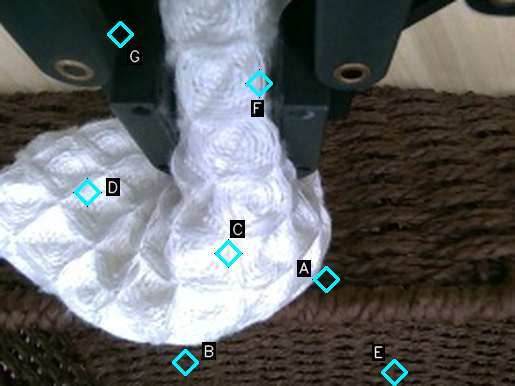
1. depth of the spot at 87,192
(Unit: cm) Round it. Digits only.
9
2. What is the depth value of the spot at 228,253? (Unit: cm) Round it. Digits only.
8
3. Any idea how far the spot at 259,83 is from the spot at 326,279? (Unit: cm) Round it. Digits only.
7
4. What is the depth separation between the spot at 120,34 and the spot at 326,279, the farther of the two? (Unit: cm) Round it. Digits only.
5
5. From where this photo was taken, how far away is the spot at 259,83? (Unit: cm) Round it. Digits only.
7
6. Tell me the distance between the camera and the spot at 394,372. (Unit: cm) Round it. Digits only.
32
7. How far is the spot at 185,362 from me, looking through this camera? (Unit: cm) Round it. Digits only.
33
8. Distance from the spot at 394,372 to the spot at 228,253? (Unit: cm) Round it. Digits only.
29
